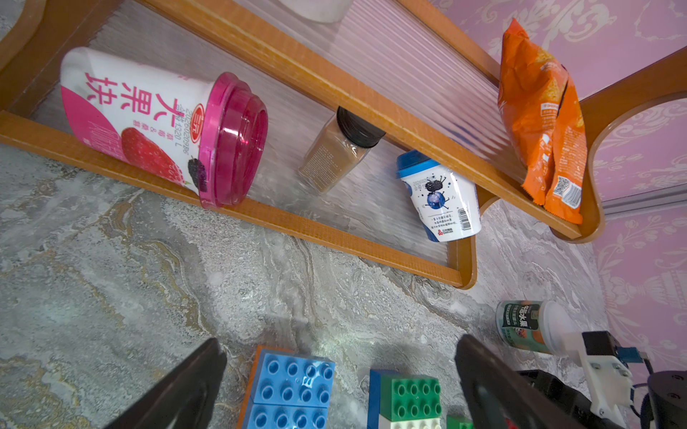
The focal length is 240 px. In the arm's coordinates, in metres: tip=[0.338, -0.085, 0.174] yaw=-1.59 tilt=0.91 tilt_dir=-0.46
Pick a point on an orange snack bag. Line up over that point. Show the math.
Orange snack bag: pixel (539, 111)
Going straight down, the gripper lands at: (259, 318)
Gap right in the image ~ 0.157 m
Gap up in the image ~ 0.143 m
Image right, in the arm's axes = (cos(yaw), sin(yaw)) = (cos(-1.59), sin(-1.59)) = (-0.019, -1.000)
Image up, in the arm's axes = (-sin(yaw), cos(yaw)) = (1.000, -0.019)
Move = gap right * image right + gap up * image up = 0.157 * (-0.019, -1.000) + 0.143 * (1.000, -0.019) = (0.140, -0.160) m
New position = tip + move = (0.338, -0.085) + (0.140, -0.160) = (0.478, -0.245) m
Distance to move = sqrt(0.140**2 + (-0.160)**2) = 0.213 m
Lined up already (within 0.02 m)? 0.213 >= 0.02, so no
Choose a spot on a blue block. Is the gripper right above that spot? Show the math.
Blue block: pixel (290, 389)
Going straight down, the gripper lands at: (259, 318)
Gap right in the image ~ 0.020 m
Gap up in the image ~ -0.048 m
Image right, in the arm's axes = (cos(yaw), sin(yaw)) = (cos(-1.59), sin(-1.59)) = (-0.019, -1.000)
Image up, in the arm's axes = (-sin(yaw), cos(yaw)) = (1.000, -0.019)
Move = gap right * image right + gap up * image up = 0.020 * (-0.019, -1.000) + (-0.048) * (1.000, -0.019) = (-0.048, -0.019) m
New position = tip + move = (0.338, -0.085) + (-0.048, -0.019) = (0.290, -0.104) m
Distance to move = sqrt((-0.048)**2 + (-0.019)**2) = 0.052 m
Lined up (within 0.02 m)? 0.052 >= 0.02, so no
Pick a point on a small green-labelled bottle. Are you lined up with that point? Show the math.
Small green-labelled bottle: pixel (520, 322)
Going straight down, the gripper lands at: (259, 318)
Gap right in the image ~ 0.362 m
Gap up in the image ~ -0.017 m
Image right, in the arm's axes = (cos(yaw), sin(yaw)) = (cos(-1.59), sin(-1.59)) = (-0.019, -1.000)
Image up, in the arm's axes = (-sin(yaw), cos(yaw)) = (1.000, -0.019)
Move = gap right * image right + gap up * image up = 0.362 * (-0.019, -1.000) + (-0.017) * (1.000, -0.019) = (-0.024, -0.362) m
New position = tip + move = (0.338, -0.085) + (-0.024, -0.362) = (0.314, -0.447) m
Distance to move = sqrt((-0.024)**2 + (-0.362)**2) = 0.363 m
Lined up (within 0.02 m)? 0.363 >= 0.02, so no
